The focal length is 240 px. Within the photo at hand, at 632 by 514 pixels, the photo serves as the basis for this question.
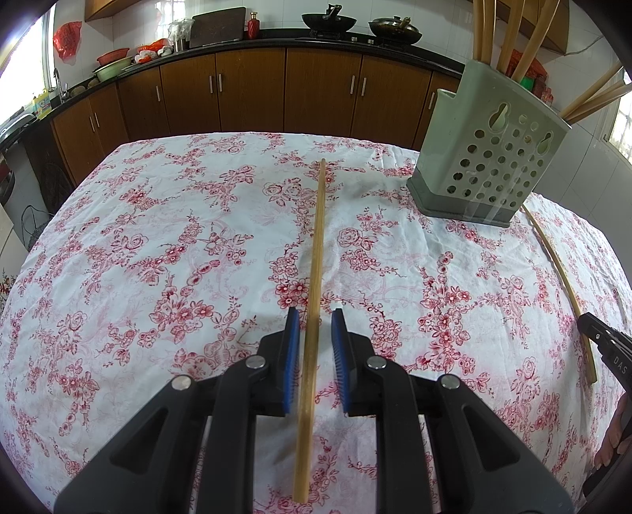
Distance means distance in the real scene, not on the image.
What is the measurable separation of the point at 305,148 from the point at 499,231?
232mm

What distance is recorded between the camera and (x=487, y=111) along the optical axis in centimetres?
11.3

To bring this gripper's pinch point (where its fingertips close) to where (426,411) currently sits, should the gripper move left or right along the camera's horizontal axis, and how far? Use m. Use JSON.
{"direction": "right", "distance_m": 0.039}

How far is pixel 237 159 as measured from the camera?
0.752 feet

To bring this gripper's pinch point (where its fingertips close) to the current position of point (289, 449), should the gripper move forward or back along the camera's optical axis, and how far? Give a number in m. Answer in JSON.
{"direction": "back", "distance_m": 0.045}

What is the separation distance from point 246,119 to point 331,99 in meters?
0.48

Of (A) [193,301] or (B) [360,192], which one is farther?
(B) [360,192]

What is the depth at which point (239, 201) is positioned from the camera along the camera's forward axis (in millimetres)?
187

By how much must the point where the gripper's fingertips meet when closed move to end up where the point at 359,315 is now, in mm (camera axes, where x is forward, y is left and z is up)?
(2, -26, 2)

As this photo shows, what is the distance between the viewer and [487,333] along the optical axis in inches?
5.01

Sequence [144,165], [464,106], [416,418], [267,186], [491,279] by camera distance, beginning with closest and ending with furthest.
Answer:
[416,418], [464,106], [491,279], [267,186], [144,165]

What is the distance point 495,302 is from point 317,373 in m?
0.14

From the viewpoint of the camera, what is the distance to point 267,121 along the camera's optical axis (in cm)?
116.5

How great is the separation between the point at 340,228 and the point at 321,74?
1177mm

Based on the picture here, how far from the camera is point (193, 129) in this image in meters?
1.17

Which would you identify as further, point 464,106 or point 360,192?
point 360,192

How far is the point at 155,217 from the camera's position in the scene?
0.557 feet

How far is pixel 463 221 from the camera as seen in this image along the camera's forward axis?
0.660 ft

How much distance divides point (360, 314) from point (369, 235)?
6.5 centimetres

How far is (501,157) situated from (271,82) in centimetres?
122.8

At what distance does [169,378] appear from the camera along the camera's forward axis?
98mm

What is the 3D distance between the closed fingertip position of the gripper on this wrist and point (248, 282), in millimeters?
45

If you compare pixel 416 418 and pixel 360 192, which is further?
pixel 360 192

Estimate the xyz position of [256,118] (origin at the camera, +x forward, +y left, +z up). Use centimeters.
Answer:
(115.1, 31.6, 76.3)

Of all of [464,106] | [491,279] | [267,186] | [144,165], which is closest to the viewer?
[464,106]

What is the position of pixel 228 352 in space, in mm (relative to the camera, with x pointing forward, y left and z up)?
(113, 44, -49)

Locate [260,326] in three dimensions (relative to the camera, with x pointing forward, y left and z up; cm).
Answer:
(12.4, 2.9, -3.7)
